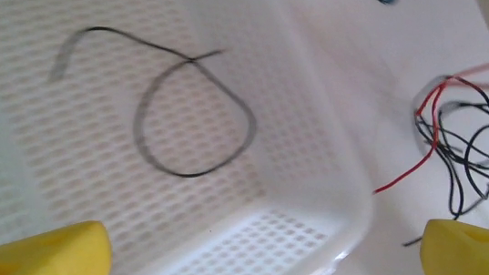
What's the fingertip-to-target distance if the target is the white basket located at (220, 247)?
A. 45 cm B. 24 cm
B.
